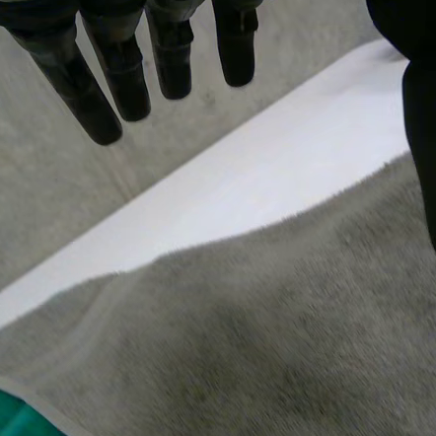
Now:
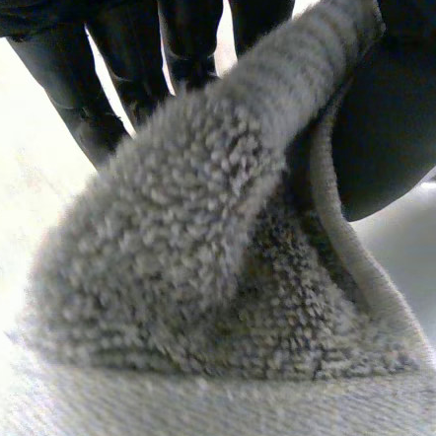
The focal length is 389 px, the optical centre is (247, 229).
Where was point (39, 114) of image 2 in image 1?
out of view
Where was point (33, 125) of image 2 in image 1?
out of view
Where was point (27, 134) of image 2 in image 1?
out of view
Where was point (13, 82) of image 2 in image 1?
out of view
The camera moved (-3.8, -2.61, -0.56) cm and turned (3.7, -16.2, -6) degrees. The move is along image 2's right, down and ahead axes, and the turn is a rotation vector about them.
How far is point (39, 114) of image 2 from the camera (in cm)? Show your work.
Match in image 1: out of view, so can't triangulate
Estimated depth ≈ 53.4 cm
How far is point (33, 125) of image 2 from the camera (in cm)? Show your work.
Match in image 1: out of view, so can't triangulate
Estimated depth ≈ 53.4 cm
